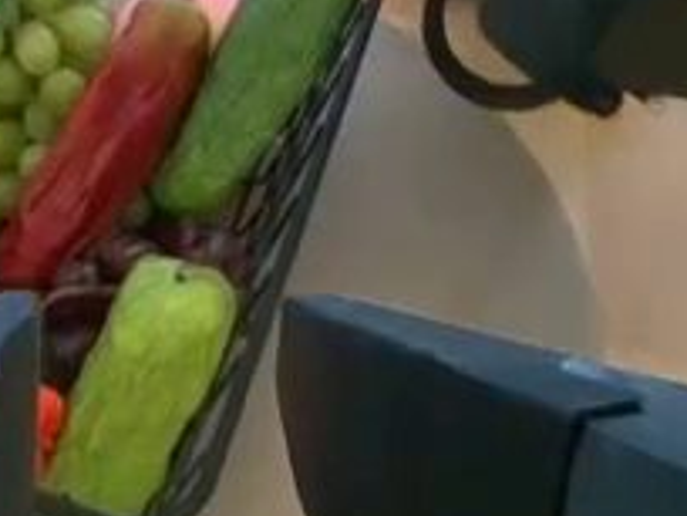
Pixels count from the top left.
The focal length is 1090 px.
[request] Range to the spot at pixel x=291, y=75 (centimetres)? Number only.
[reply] 40.6
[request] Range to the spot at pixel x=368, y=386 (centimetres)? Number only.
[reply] 9.2
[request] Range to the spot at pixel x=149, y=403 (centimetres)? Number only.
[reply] 33.4
